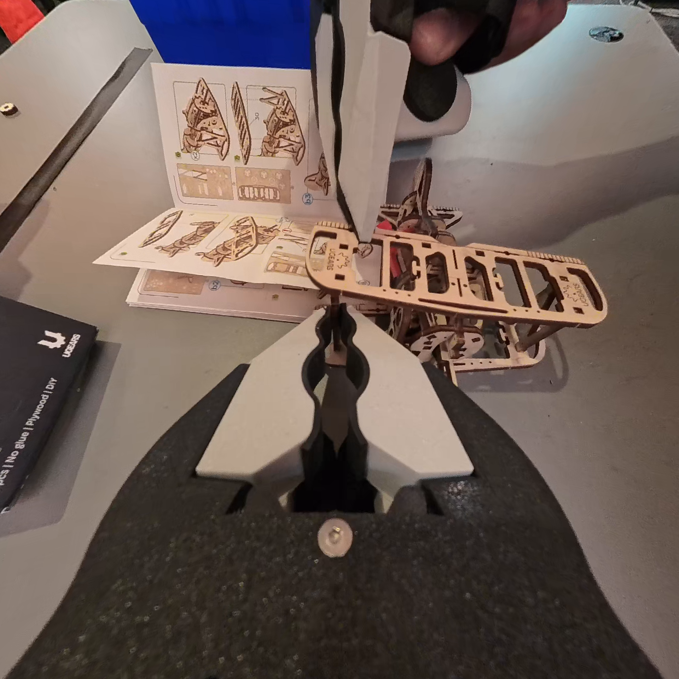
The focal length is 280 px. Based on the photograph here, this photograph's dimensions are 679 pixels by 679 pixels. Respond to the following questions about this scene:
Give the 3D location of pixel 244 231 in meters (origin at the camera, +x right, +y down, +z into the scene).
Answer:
(-0.065, -0.074, 0.196)

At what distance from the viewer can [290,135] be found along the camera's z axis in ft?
0.64

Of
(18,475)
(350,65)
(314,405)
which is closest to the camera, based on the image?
(314,405)

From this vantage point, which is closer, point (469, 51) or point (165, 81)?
point (469, 51)

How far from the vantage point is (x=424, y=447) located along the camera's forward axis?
0.07 m

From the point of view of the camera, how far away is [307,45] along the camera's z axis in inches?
9.96

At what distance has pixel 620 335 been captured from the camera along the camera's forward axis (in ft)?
0.57

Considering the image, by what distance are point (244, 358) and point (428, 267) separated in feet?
0.38

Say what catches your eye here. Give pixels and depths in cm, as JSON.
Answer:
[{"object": "model", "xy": [451, 331], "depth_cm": 12.8}]

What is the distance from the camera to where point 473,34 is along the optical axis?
0.359 ft

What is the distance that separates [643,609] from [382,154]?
0.720 feet

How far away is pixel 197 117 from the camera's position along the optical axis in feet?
0.65

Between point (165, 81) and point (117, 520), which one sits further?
point (165, 81)

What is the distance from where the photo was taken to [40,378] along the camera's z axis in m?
0.14

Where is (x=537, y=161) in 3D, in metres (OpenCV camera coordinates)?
(0.166, -0.150, 0.239)

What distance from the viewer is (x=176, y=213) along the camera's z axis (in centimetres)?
21.0

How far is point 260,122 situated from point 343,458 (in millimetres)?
222

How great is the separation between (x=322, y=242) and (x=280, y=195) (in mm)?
97
